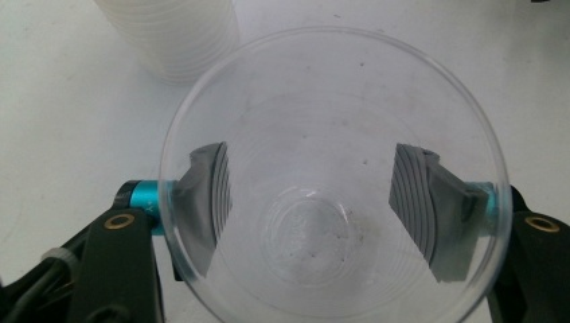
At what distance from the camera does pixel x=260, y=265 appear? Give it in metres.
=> Approximately 0.131 metres
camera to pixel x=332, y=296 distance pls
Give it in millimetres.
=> Approximately 120 millimetres
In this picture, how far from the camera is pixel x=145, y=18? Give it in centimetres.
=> Approximately 14.3 centimetres
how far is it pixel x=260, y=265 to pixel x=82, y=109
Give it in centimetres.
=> Approximately 15.3 centimetres
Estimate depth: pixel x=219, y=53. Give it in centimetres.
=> Approximately 18.2 centimetres
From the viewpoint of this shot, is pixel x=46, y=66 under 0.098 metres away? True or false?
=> False
